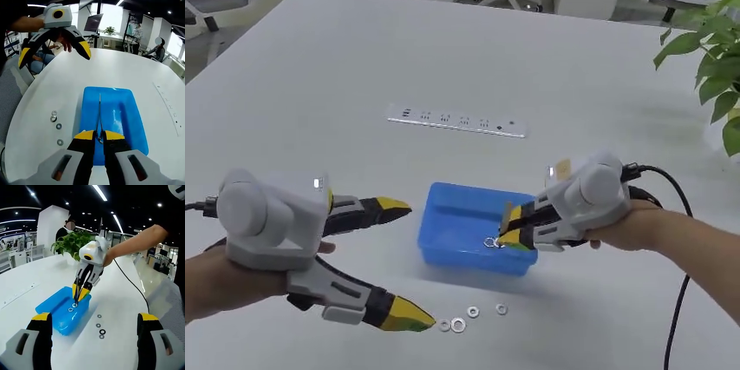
Range to the surface at (118,33)? roughly 3062 mm
From the camera, how far is the surface at (121,99)? roughly 218 mm
Is the surface at (166,100) set back farther from the camera than the surface at (157,118)? True or false? true
Tell me if the surface at (31,75) is farther away than the surface at (149,55). True or false? false
How far off is the surface at (125,143) from whoever took this picture? roughly 67 mm
